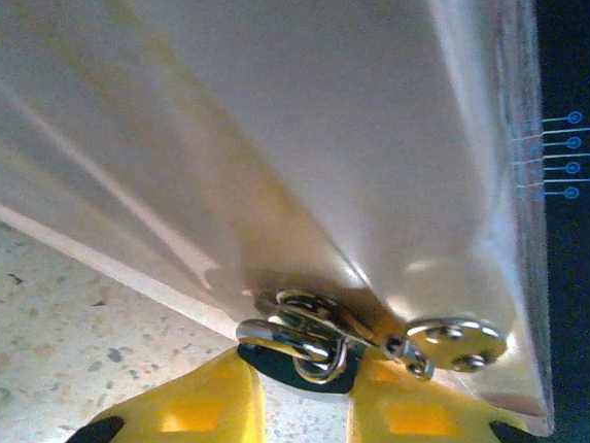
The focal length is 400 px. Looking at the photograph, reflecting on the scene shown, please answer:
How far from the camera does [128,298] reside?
116mm

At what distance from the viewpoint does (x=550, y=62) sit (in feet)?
1.989

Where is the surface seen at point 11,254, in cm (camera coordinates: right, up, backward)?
(-6.5, -0.8, -9.2)

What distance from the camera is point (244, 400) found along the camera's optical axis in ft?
0.225

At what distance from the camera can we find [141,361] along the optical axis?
4.70 inches

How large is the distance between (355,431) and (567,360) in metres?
0.673

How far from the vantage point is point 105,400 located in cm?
11.0

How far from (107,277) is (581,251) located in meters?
0.666

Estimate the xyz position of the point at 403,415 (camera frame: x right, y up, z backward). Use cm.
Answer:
(1.9, -3.4, -7.0)

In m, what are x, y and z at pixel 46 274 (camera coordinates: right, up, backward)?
(-0.061, -0.013, -0.098)

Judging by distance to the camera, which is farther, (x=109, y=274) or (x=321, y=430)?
(x=321, y=430)

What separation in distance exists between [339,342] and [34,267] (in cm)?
7.4

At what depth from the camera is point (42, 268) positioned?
9.7cm

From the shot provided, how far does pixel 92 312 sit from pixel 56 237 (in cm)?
2.5

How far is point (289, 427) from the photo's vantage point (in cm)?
18.1

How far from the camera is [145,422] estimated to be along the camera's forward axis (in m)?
0.062

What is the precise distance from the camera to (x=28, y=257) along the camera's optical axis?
0.311 feet

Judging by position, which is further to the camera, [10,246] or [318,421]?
[318,421]

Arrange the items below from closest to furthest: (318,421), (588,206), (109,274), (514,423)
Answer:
1. (514,423)
2. (109,274)
3. (318,421)
4. (588,206)

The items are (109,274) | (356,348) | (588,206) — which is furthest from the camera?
(588,206)

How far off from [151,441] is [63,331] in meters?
0.058

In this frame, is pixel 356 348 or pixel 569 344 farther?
pixel 569 344

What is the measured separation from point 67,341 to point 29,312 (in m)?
0.012
